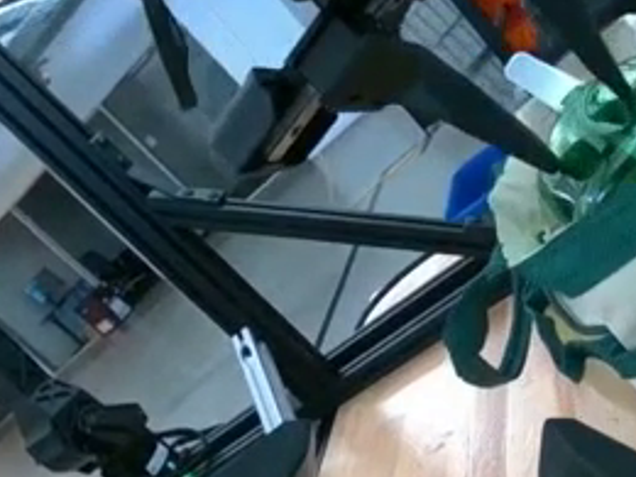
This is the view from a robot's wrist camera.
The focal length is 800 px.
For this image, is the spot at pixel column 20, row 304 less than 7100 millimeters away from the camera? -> yes
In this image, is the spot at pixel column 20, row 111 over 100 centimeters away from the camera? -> no
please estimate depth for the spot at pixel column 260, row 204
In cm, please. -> about 62.0 centimeters
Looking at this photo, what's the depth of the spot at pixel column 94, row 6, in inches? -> about 197.6 inches
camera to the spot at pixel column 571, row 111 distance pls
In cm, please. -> about 27.3 centimeters
